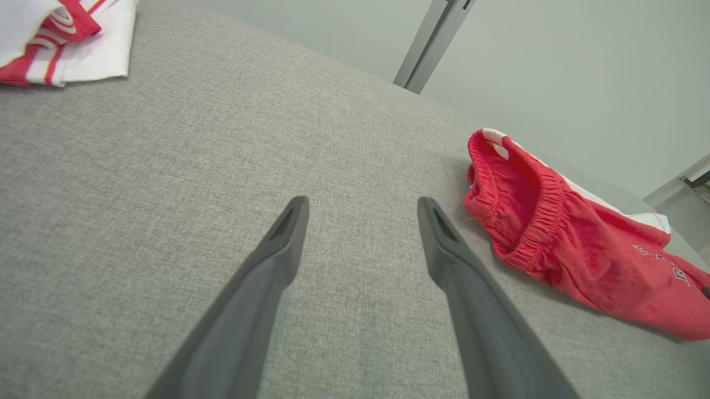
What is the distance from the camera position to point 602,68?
61.9 cm

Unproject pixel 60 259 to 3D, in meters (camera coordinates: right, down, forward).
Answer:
(-0.127, 0.029, 0.109)

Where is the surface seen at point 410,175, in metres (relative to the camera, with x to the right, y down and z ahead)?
(0.047, -0.013, 0.228)

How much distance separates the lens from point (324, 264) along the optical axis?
0.495 feet

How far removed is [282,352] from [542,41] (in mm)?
772

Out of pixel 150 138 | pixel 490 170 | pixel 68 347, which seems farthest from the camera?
pixel 490 170

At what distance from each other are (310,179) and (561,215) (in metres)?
0.17

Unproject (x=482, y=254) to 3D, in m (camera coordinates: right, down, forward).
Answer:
(0.094, 0.047, 0.198)

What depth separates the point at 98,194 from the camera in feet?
0.43

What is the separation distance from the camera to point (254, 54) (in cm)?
27.6

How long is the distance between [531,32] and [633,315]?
0.61 meters

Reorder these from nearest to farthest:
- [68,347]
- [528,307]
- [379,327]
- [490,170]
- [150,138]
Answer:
[68,347]
[379,327]
[150,138]
[528,307]
[490,170]

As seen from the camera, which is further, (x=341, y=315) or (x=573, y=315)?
(x=573, y=315)

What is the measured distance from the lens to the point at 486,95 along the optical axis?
0.68 metres

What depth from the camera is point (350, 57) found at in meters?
0.63

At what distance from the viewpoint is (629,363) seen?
187 mm

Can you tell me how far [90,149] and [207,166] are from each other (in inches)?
2.40

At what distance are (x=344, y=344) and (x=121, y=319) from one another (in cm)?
9.7

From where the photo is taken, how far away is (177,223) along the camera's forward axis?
136 millimetres

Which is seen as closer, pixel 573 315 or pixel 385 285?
pixel 385 285

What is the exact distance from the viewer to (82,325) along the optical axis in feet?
0.33

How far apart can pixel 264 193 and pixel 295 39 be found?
56.8 cm

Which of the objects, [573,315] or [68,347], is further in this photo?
[573,315]
